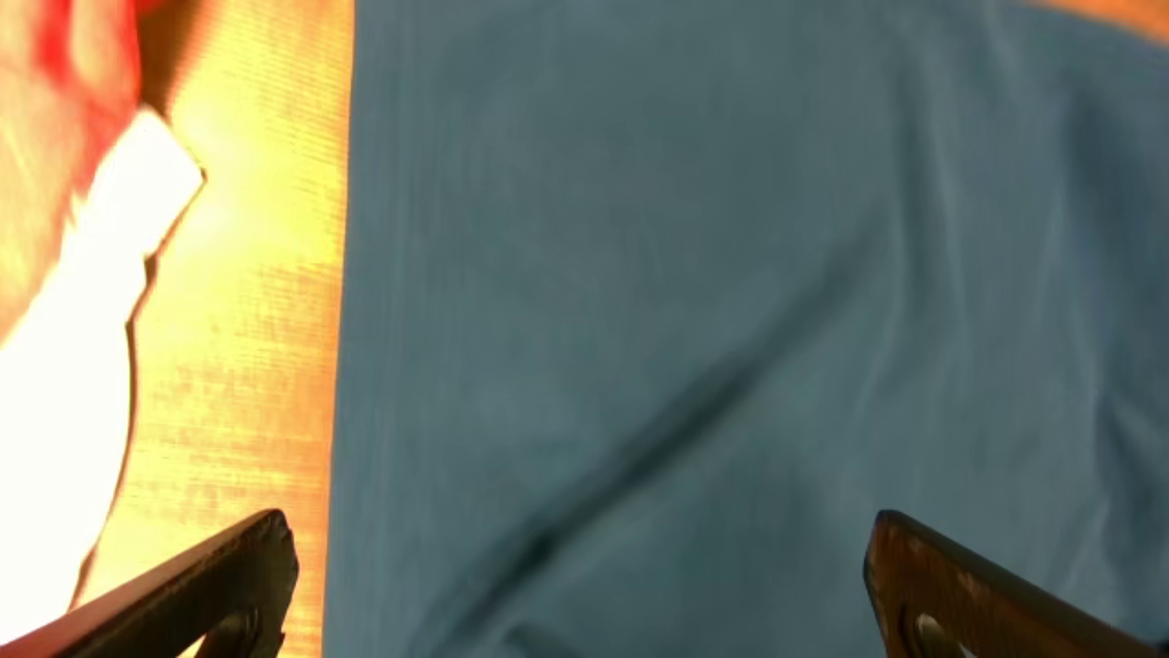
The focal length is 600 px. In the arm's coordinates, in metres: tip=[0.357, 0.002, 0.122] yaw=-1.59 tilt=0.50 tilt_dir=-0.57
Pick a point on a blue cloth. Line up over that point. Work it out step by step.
Blue cloth: at (757, 249)
Going straight down, the gripper lands at: (483, 406)
Error right in the picture: about 0.117 m
Error up in the picture: about 0.063 m
Picture right, in the arm's axes = (cos(yaw), sin(yaw)) = (cos(-1.59), sin(-1.59)) = (-0.019, -1.000)
Picture up, in the arm's axes = (-sin(yaw), cos(yaw)) = (1.000, -0.019)
Move = error right * picture right + error up * picture up = 0.117 * (-0.019, -1.000) + 0.063 * (1.000, -0.019) = (0.061, -0.118) m
Goal = tip + move = (0.357, 0.002) + (0.061, -0.118) = (0.418, -0.116) m
Length of the move = sqrt(0.061^2 + (-0.118)^2) = 0.133 m
Lined up before the move (within 0.02 m)? 0.133 >= 0.02, so no
